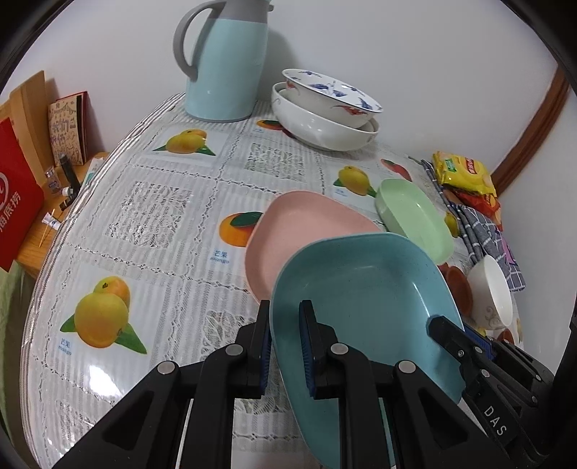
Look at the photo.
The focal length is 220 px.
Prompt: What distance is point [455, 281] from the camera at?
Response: Roughly 0.241 metres from the viewpoint.

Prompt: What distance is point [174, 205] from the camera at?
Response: Roughly 0.200 metres from the viewpoint.

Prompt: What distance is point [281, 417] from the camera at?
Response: Roughly 0.132 metres from the viewpoint.

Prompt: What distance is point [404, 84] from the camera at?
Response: Roughly 0.335 metres from the viewpoint.

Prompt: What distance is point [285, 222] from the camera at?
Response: Roughly 0.218 metres from the viewpoint.

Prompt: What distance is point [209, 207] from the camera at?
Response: Roughly 0.212 metres from the viewpoint.

